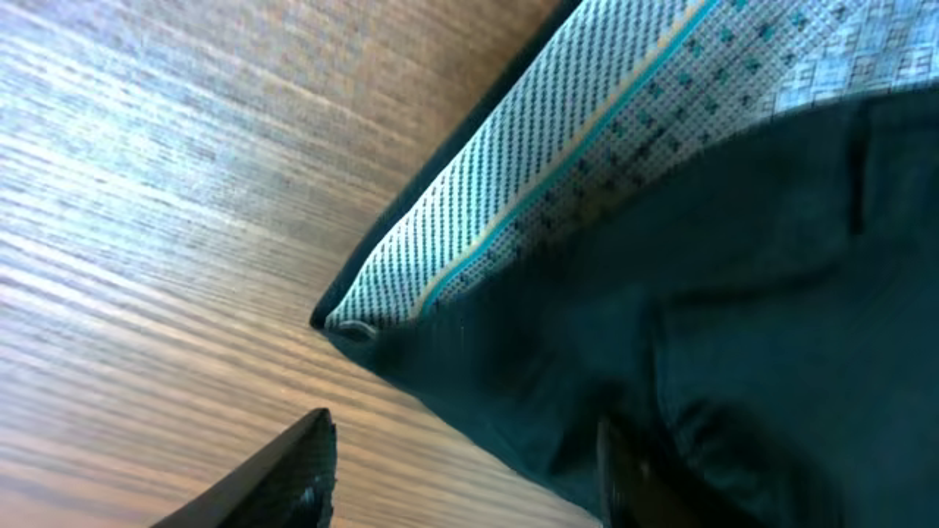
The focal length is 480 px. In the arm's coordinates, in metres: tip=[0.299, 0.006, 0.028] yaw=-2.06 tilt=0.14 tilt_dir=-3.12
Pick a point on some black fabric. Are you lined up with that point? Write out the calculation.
Black fabric: pixel (725, 320)
Going straight down, the gripper lands at: (457, 307)
Offset right in the picture ≈ 0.078 m
Offset up in the picture ≈ -0.007 m
Picture right, in the arm's axes = (cos(yaw), sin(yaw)) = (cos(-2.06), sin(-2.06)) = (-0.470, -0.883)
Picture up, in the arm's axes = (-sin(yaw), cos(yaw)) = (0.883, -0.470)
Move = offset right × picture right + offset up × picture up = 0.078 × (-0.470, -0.883) + (-0.007) × (0.883, -0.470) = (-0.043, -0.066) m
New position = tip + move = (0.299, 0.006) + (-0.043, -0.066) = (0.256, -0.060) m
Distance to move = √((-0.043)² + (-0.066)²) = 0.079 m
Lined up (within 0.02 m)? 0.079 ≥ 0.02, so no
